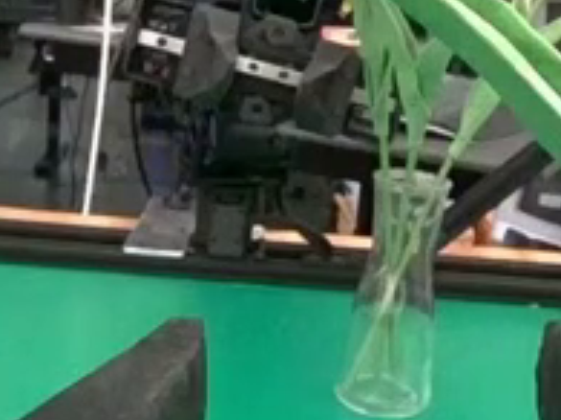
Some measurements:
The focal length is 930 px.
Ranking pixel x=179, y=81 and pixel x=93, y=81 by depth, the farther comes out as pixel x=93, y=81.
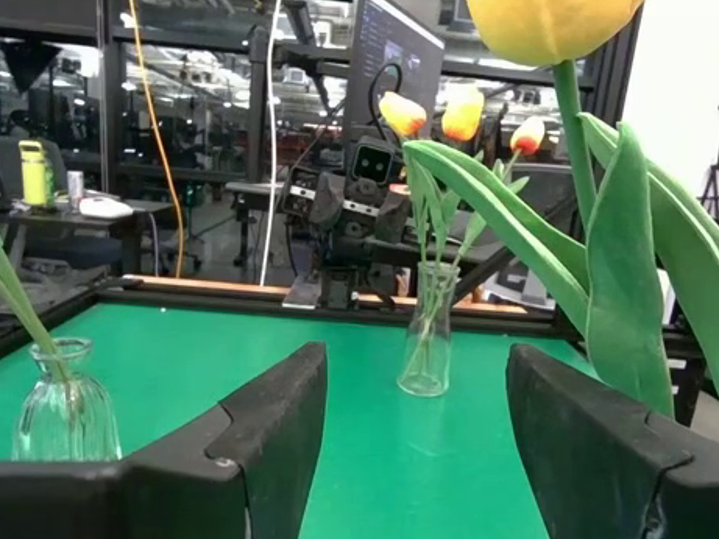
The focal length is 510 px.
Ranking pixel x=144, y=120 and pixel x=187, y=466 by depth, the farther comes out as pixel x=144, y=120.
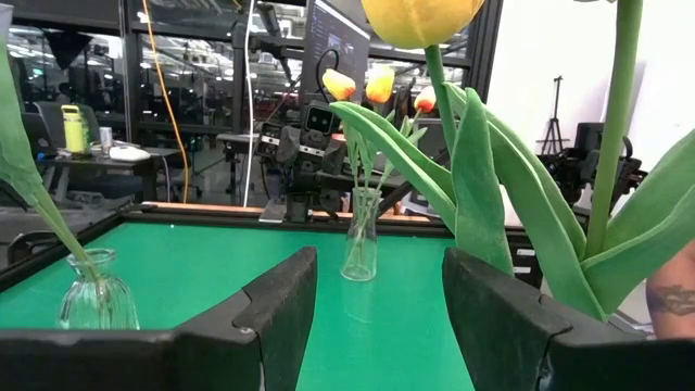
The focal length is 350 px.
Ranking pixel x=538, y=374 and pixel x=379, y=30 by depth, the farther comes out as pixel x=379, y=30.
